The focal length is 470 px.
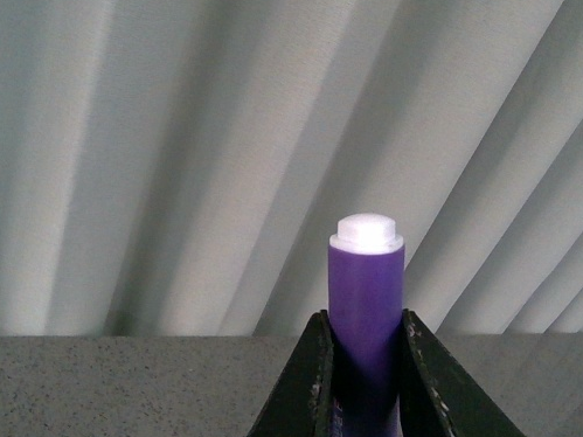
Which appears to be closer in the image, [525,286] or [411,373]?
[411,373]

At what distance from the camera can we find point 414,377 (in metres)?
0.077

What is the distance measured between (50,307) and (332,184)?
0.924 ft

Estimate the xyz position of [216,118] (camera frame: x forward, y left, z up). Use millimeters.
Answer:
(401, 63, 84)

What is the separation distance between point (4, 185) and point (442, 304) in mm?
535

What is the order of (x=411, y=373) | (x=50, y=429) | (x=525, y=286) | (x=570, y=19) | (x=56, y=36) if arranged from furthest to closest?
(x=525, y=286), (x=570, y=19), (x=50, y=429), (x=56, y=36), (x=411, y=373)

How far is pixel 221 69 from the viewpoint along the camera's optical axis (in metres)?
0.387

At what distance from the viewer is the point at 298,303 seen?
0.558m

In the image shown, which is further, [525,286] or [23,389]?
[525,286]

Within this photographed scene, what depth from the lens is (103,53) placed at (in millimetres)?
300

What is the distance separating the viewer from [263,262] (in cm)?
46.7

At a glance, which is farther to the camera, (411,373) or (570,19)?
(570,19)

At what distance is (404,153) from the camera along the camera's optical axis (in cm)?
47.7

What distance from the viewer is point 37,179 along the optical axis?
35.1 centimetres

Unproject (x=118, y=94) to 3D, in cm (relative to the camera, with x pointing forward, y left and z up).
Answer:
(32.3, 11.6, 8.4)

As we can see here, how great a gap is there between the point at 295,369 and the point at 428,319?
2.041ft

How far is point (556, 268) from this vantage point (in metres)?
0.745

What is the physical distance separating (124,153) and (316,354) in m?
0.310

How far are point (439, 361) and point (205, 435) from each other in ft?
1.149

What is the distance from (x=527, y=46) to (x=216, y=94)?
293 mm

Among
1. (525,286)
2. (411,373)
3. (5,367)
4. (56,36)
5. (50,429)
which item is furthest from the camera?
(525,286)

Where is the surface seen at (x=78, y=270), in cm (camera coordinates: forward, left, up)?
(38.9, 17.4, -4.3)

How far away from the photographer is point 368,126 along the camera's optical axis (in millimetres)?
470
